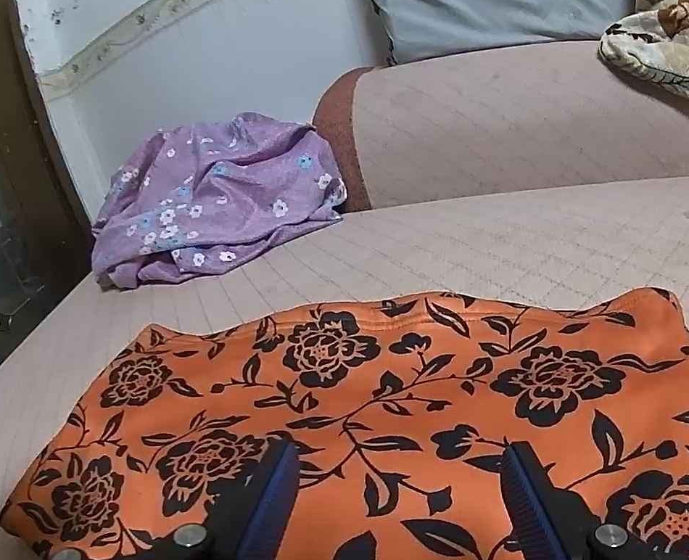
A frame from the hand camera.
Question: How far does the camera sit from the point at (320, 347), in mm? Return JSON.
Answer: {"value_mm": 329}

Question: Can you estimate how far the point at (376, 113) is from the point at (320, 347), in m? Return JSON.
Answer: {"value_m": 0.461}

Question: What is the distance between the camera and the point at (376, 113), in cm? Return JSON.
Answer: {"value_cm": 66.3}

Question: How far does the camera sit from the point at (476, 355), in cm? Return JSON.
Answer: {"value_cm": 28.1}

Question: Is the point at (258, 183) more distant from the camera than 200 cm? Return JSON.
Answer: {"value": false}

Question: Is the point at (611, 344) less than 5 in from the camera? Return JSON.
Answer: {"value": false}

